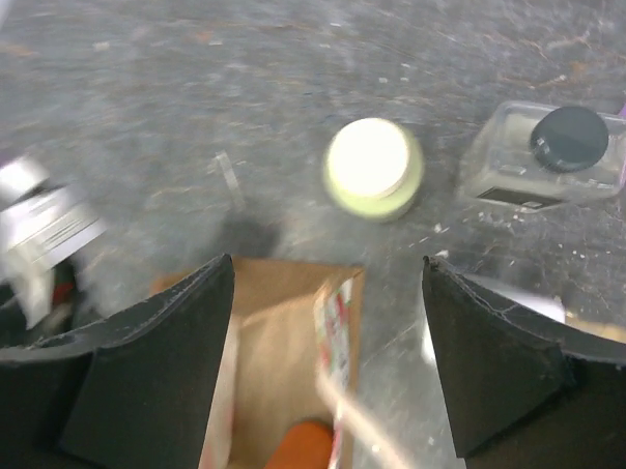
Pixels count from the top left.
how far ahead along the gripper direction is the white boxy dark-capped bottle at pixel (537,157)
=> Roughly 8.4 centimeters.
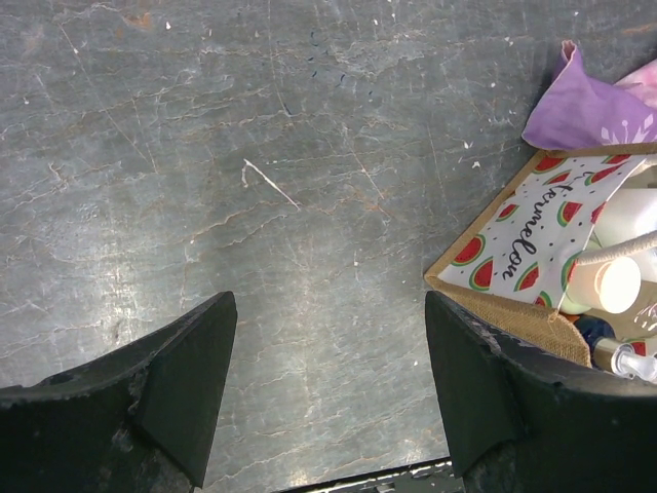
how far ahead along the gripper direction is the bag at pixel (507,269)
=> Roughly 13.7 centimeters.
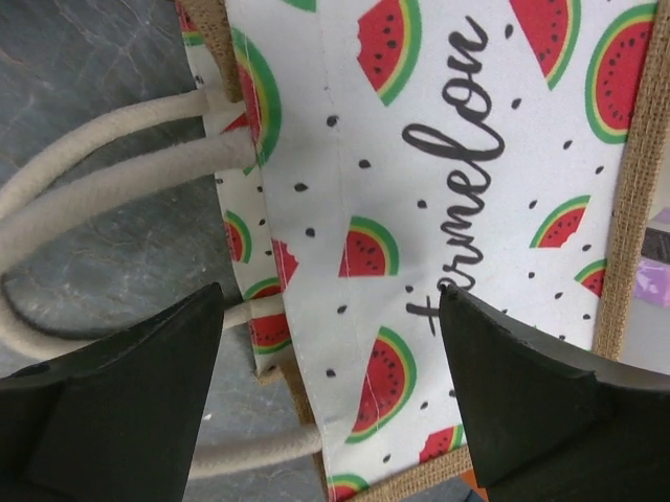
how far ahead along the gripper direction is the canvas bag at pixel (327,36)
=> Roughly 3.0 centimeters.
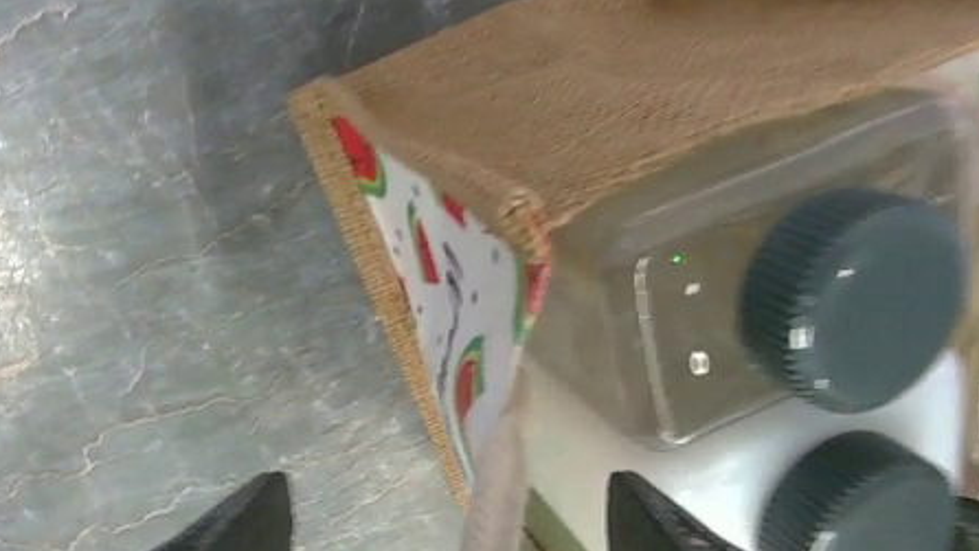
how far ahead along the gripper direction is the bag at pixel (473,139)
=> Roughly 7.7 centimeters.
